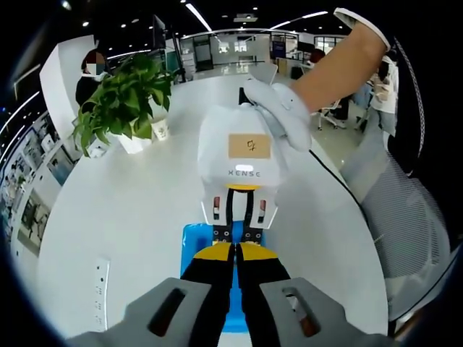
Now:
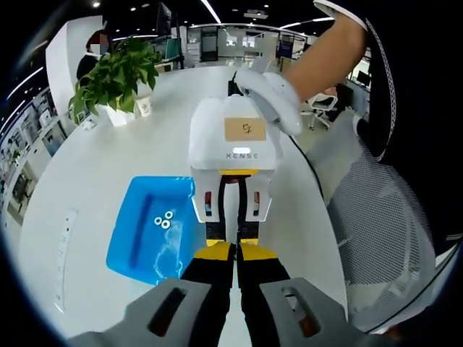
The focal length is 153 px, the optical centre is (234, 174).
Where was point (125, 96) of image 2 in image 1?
[140, 121]
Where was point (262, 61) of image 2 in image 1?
[265, 67]
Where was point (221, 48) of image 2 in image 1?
[214, 56]
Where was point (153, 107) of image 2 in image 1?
[170, 130]
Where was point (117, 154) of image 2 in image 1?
[143, 187]
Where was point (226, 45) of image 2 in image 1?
[219, 52]
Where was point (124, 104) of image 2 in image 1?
[139, 130]
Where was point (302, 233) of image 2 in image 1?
[349, 244]
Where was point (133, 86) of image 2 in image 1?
[147, 109]
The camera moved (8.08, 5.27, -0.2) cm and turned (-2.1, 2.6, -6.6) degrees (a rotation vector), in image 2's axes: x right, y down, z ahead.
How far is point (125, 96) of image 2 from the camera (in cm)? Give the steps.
Match in image 1: (140, 121)
Lens distortion: too large to triangulate
Depth by eye ≈ 35.4 cm
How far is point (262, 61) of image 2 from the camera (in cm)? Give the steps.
Match in image 1: (265, 67)
Lens distortion: too large to triangulate
Depth by eye ≈ 95.5 cm
